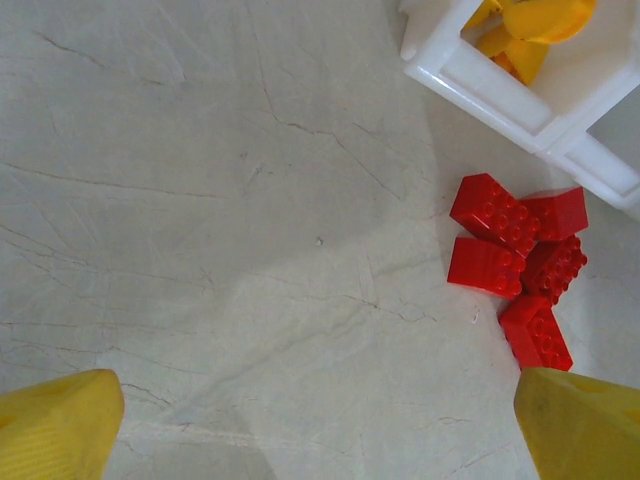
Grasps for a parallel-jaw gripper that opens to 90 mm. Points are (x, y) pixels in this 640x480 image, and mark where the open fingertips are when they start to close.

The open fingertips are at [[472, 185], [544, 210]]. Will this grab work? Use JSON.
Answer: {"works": false, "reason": "finger_hits_object"}

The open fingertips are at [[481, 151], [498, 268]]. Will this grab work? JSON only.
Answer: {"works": false, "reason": "finger_hits_object"}

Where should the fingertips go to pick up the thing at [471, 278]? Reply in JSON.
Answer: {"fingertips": [[465, 298], [481, 169]]}

